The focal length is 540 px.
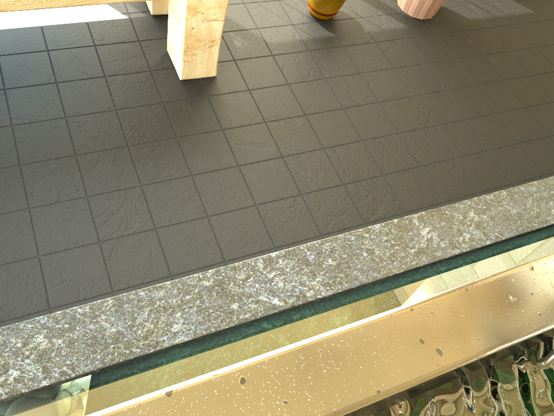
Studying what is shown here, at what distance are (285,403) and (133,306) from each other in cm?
80

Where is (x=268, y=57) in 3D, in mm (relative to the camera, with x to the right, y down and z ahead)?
(-33, -565, 2024)

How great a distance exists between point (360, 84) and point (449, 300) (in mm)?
1466

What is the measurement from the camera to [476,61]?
2.27m

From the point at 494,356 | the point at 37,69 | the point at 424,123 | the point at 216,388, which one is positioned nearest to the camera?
the point at 216,388

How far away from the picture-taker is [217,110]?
1823mm

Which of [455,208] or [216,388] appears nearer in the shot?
[216,388]

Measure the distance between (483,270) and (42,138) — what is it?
1.40m

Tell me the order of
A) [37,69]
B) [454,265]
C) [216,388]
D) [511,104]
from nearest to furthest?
[216,388] < [454,265] < [37,69] < [511,104]

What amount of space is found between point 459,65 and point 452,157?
1.72ft

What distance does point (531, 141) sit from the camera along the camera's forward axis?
6.75 feet

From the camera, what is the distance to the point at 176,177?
5.37ft

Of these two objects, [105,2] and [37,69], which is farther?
[37,69]

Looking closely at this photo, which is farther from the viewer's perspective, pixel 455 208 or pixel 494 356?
pixel 455 208

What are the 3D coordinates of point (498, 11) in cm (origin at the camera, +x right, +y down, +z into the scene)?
(104, -92, 252)

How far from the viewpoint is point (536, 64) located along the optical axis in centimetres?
234

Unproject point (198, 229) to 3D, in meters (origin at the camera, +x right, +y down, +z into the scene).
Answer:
(-0.23, 0.06, 1.55)

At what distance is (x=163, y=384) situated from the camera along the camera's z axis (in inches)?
50.6

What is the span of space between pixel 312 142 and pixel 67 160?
0.78 meters

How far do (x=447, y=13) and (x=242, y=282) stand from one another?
5.62 feet

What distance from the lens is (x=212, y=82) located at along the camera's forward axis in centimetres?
189

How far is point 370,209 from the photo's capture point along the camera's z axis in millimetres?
1718

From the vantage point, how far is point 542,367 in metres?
0.80
